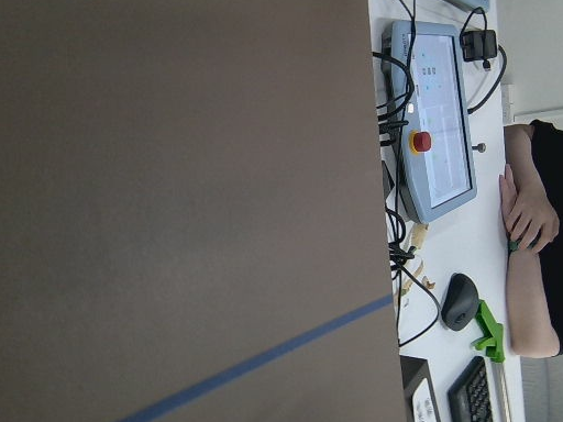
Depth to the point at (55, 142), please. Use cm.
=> About 28.7cm.
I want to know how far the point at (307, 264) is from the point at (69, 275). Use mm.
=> About 208mm.
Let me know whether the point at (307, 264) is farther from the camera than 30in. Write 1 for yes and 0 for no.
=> 0
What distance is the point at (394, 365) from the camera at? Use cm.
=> About 54.1cm.
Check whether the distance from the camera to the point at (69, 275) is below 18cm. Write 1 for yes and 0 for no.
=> 0
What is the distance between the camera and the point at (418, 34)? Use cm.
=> About 76.7cm.
